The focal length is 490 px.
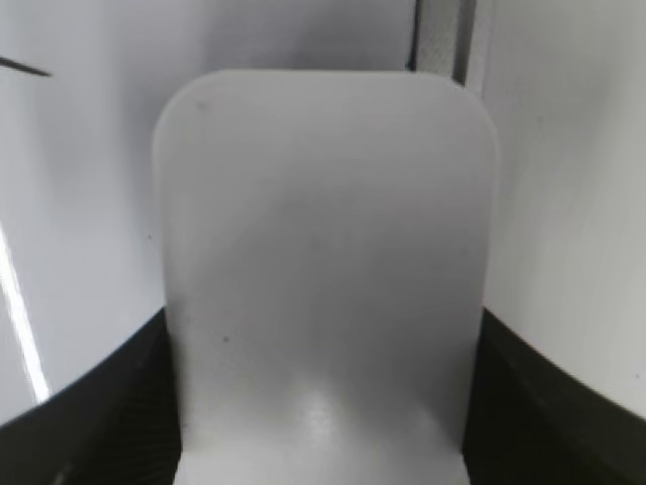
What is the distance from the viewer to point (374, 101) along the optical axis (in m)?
0.08

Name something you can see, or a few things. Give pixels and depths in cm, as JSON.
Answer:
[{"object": "eraser", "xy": [323, 264], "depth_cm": 9.0}, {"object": "short black stroke", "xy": [25, 68], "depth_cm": 13.2}]

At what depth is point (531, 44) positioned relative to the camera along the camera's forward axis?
0.447ft

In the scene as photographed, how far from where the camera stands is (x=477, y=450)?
0.313ft

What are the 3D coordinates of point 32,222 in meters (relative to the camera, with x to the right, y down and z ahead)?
(-0.087, 0.000, 0.149)

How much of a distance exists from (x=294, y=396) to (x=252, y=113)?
0.05 metres

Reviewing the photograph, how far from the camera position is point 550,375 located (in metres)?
0.08

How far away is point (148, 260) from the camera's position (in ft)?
0.51

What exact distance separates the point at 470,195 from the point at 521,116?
0.226 feet

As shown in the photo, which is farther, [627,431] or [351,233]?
[351,233]

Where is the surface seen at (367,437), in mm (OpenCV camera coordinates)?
(8, 42, 99)

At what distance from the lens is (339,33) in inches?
5.20

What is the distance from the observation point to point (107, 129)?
0.456 feet

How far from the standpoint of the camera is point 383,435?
99mm

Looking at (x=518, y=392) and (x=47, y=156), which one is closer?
(x=518, y=392)

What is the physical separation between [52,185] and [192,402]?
0.277 feet

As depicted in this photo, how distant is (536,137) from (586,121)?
0.01 meters

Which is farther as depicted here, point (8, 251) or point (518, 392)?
point (8, 251)
